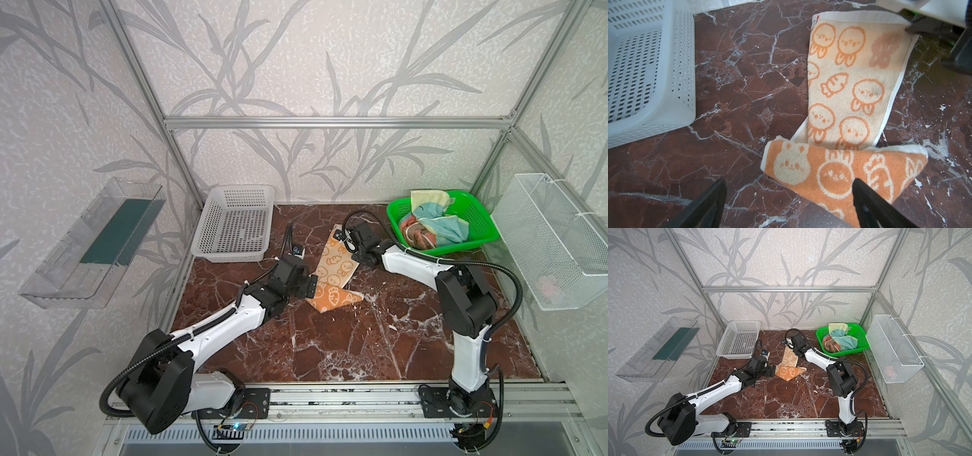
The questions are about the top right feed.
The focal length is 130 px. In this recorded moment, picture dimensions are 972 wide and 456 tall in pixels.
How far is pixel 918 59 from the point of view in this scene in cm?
27.1

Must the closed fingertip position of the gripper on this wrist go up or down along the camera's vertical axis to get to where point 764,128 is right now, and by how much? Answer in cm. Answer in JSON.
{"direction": "up", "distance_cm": 2.6}

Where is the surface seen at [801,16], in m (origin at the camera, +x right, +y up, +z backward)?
(0.031, 0.233, -0.327)

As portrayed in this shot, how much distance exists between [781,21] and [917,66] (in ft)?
1.049

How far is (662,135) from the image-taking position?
0.768ft

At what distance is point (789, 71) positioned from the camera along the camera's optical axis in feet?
0.895

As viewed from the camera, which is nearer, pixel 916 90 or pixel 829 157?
pixel 829 157

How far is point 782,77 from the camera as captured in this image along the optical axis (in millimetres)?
268

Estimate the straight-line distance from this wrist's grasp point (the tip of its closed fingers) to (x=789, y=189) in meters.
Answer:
0.119

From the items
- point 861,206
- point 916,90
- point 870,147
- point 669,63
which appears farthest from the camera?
point 916,90

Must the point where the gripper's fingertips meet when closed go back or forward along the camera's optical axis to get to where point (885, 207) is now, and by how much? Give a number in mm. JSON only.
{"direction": "back", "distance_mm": 29}

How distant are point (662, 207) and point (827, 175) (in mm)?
255

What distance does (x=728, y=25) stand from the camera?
1.068 feet

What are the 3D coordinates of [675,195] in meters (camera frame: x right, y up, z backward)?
(-0.178, -0.121, -0.200)

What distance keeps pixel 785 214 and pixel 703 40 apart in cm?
38.6

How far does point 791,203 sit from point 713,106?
0.706 feet

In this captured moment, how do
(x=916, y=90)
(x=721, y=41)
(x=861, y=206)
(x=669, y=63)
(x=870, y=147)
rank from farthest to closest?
1. (x=721, y=41)
2. (x=916, y=90)
3. (x=870, y=147)
4. (x=669, y=63)
5. (x=861, y=206)

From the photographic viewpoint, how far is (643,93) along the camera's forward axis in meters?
0.258

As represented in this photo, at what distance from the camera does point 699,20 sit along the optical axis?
1.104ft

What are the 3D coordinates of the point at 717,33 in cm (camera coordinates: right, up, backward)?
(-17.9, 18.6, -31.7)

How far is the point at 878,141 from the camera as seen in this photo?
21.8cm

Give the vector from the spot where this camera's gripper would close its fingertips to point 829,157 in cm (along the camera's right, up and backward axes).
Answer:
(6.0, -1.1, -9.7)

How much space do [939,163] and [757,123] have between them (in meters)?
0.304

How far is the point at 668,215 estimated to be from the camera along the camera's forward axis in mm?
192

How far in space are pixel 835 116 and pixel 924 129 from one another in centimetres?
15.3

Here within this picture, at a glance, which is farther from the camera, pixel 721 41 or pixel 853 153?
pixel 721 41

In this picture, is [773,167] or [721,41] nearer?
[773,167]
